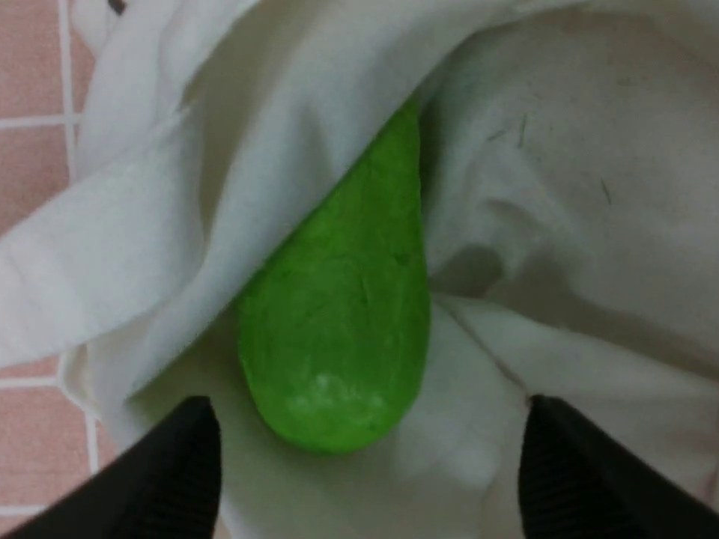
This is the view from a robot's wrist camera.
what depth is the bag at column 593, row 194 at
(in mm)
195 mm.

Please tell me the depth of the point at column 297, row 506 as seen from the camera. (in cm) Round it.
15 cm.

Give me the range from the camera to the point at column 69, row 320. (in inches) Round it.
6 in.

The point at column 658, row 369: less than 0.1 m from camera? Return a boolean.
False

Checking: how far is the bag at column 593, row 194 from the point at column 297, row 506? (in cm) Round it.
12 cm.

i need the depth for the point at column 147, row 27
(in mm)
133 mm.

